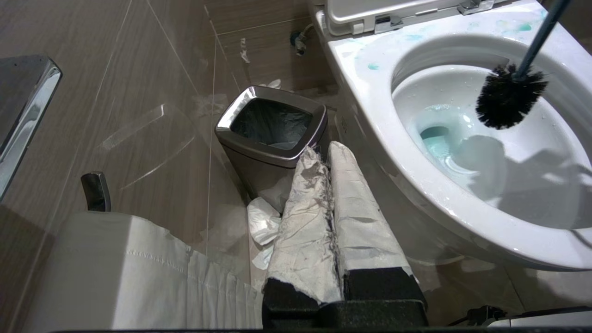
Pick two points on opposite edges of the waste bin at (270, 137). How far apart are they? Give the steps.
Actual span ≈ 24.0 cm
Endpoints: (240, 179), (301, 96)
Apparent span = √((301 - 240)² + (179 - 96)²) = 103 px
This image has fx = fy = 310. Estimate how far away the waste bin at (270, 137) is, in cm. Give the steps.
Depth = focal length · actual span / apparent span = 310 · 24.0 / 103 = 72.2 cm
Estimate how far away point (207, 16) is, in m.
0.888
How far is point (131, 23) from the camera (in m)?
0.409
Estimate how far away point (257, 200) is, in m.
0.793
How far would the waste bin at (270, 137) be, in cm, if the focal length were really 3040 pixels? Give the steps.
Depth = focal length · actual span / apparent span = 3040 · 24.0 / 103 = 708.3 cm
